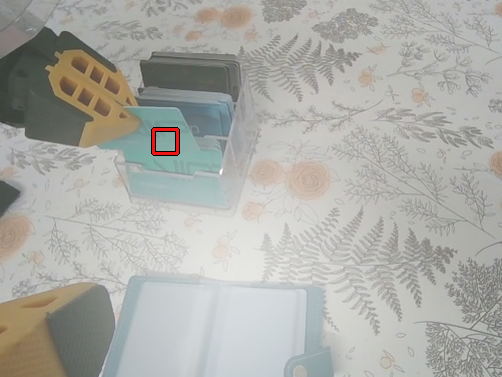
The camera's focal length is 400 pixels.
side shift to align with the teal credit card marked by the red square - 114 millimetres to the left
